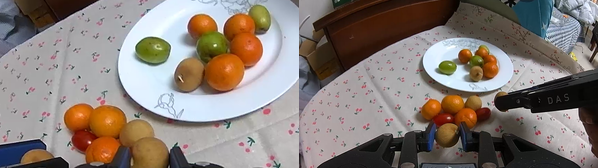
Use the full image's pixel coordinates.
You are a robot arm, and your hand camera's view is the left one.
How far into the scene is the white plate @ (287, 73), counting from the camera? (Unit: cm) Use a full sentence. The white plate @ (287, 73) is at a depth of 19.3cm.
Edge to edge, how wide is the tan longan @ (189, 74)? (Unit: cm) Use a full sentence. The true width of the tan longan @ (189, 74) is 2.6cm.
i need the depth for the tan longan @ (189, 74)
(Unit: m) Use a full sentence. The tan longan @ (189, 74) appears at a camera distance of 0.217m.
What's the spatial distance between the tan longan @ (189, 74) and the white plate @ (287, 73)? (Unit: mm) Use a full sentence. The vector from the tan longan @ (189, 74) to the white plate @ (287, 73) has a length of 85mm.
